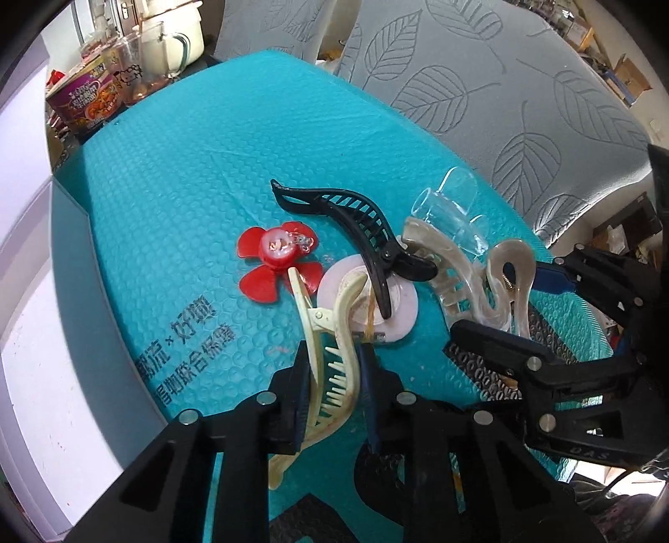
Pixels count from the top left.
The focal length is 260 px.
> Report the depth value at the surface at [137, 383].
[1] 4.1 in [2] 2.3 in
1
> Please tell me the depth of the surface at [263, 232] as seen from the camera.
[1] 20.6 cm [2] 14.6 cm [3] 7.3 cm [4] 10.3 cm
2
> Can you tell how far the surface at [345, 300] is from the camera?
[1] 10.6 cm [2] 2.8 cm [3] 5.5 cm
1
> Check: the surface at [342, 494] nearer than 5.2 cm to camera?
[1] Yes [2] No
2
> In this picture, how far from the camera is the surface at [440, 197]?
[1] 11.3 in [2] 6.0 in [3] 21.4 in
2
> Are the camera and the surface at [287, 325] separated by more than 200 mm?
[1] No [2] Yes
1
